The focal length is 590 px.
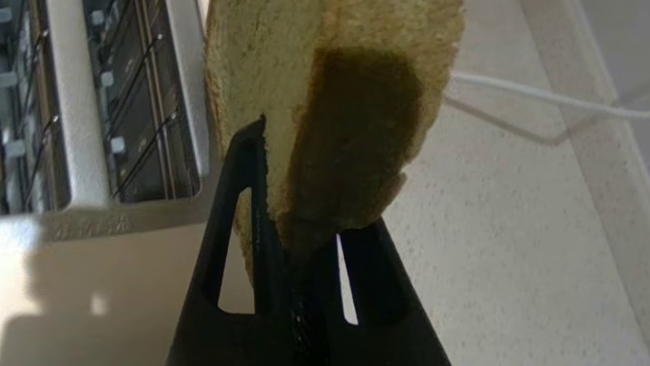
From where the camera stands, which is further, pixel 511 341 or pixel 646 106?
pixel 646 106

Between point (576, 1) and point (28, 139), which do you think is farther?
point (576, 1)

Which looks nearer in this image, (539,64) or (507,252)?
(507,252)

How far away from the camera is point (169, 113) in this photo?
19.5cm

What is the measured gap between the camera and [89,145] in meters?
0.167

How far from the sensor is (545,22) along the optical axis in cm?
57.8

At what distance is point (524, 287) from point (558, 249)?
0.183 feet

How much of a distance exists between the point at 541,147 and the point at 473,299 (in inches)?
6.60

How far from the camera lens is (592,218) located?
1.775ft

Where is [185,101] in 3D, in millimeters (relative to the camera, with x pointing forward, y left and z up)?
(189, 46, 27)

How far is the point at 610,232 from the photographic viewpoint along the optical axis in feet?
1.772

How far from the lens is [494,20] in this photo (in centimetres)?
56.4

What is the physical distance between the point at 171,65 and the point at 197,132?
2.9cm

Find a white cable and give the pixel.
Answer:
[600, 108]

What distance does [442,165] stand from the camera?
1.559 ft

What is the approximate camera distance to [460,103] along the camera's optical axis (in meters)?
0.509

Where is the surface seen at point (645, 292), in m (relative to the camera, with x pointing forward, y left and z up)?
(0.526, -0.255, -0.089)

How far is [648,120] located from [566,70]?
78 mm
